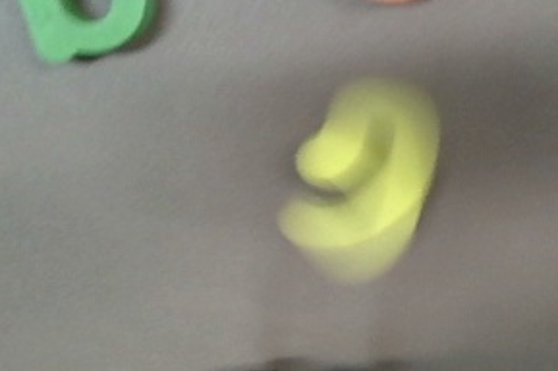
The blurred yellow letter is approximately 2.7 cm in width.
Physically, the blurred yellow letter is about 4.3 cm in length.
